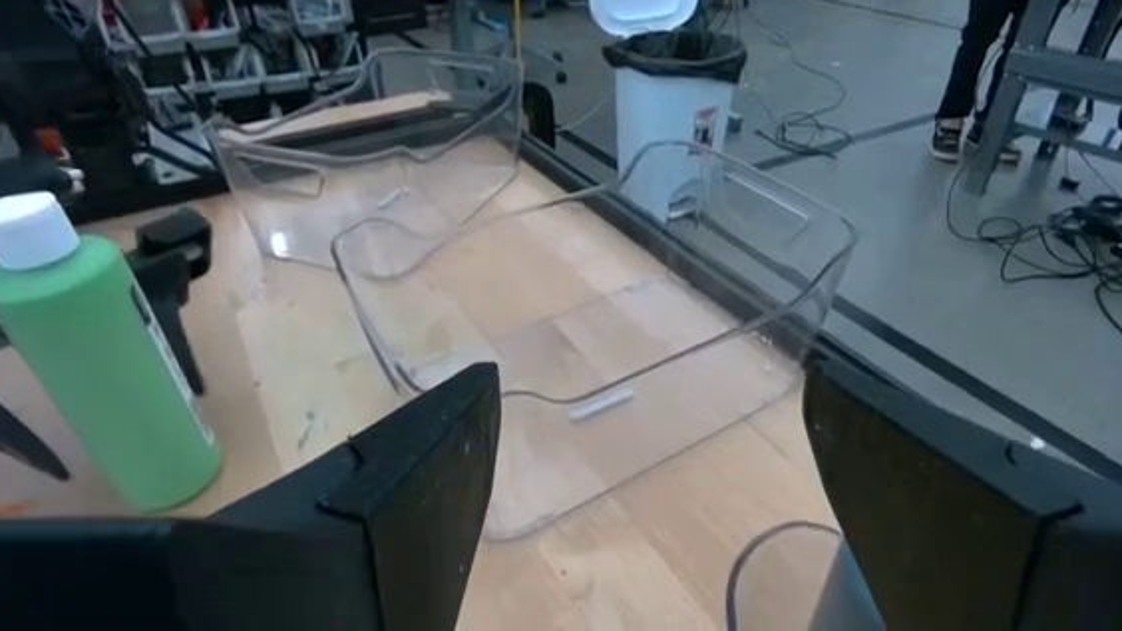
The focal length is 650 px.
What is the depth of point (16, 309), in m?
0.246
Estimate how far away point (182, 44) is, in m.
1.895
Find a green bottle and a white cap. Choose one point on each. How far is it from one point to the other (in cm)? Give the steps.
Green bottle: at (60, 293), depth ≈ 25.0 cm
White cap: at (20, 223), depth ≈ 24.4 cm
Difference in the image plane ≈ 2.9 cm
Depth difference = 25.0 − 24.4 = 0.6 cm
Total distance = √(difference in the image plane² + depth difference²) = √(2.9² + 0.6²) = 3.0 cm
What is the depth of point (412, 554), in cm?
6.9
